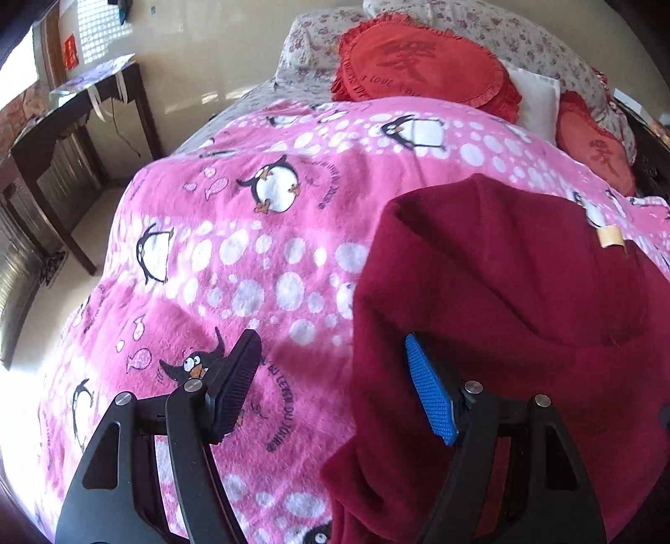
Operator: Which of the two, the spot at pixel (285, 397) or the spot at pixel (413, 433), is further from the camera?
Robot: The spot at pixel (285, 397)
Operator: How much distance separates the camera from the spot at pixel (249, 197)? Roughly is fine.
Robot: 16 centimeters
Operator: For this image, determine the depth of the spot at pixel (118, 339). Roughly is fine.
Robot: 12 centimeters
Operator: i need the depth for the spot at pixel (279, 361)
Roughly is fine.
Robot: 12 centimeters
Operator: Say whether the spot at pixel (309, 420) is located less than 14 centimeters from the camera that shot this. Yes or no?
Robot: Yes
